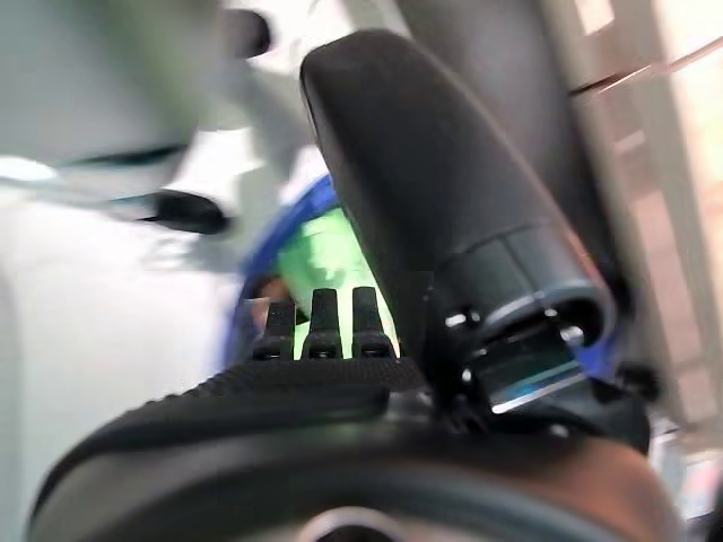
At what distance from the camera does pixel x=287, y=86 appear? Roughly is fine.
61 centimetres

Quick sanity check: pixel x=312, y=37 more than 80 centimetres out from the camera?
no

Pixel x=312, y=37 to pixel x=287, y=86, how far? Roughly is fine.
10 centimetres

